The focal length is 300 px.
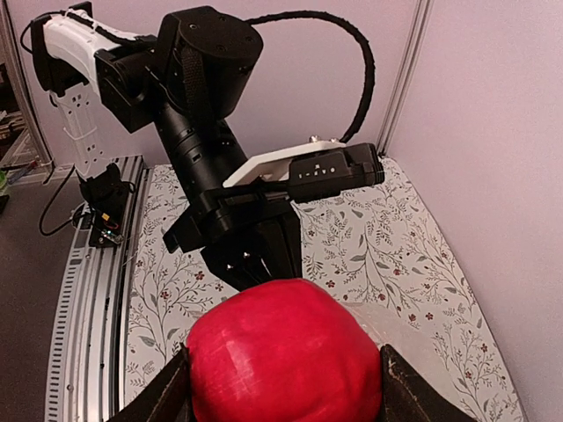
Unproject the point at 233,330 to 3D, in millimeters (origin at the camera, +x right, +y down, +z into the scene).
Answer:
(-14, 34, 79)

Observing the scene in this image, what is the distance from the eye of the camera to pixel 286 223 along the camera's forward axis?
0.21 m

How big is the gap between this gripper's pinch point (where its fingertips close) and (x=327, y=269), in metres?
0.50

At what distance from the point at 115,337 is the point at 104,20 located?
0.65 meters

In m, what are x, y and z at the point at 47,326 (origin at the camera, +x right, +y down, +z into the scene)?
(-0.445, 0.222, 0.414)

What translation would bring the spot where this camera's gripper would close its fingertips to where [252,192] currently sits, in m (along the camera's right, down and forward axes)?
(-0.021, -0.063, 0.101)

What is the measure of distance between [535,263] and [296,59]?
2.253ft

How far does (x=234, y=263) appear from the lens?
0.21 m

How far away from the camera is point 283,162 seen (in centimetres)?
17.8

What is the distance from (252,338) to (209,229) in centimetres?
10.7

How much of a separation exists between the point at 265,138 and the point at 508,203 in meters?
0.63

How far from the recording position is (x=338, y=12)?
599mm

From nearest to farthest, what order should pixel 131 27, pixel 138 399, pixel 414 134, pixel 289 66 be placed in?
1. pixel 138 399
2. pixel 131 27
3. pixel 289 66
4. pixel 414 134

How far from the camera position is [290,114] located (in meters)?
0.79

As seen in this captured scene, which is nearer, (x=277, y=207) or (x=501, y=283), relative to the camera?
(x=277, y=207)

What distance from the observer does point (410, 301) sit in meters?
0.54

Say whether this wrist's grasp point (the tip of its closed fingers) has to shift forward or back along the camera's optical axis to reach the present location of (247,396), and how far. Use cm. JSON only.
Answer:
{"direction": "back", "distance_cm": 2.7}

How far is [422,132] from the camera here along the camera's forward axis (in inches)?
28.48

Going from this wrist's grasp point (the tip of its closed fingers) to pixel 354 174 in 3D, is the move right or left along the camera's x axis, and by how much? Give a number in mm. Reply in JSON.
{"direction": "right", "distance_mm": 36}

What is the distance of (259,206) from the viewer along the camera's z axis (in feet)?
0.64

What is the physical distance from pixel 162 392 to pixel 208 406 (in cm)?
1.4

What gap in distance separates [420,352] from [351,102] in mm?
656

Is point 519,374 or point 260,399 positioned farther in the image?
point 519,374

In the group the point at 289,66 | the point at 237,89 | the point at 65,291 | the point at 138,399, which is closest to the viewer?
the point at 138,399

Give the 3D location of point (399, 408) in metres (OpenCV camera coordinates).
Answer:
(0.035, 0.059, 0.071)

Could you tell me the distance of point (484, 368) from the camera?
434 millimetres

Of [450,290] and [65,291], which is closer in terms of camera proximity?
[65,291]
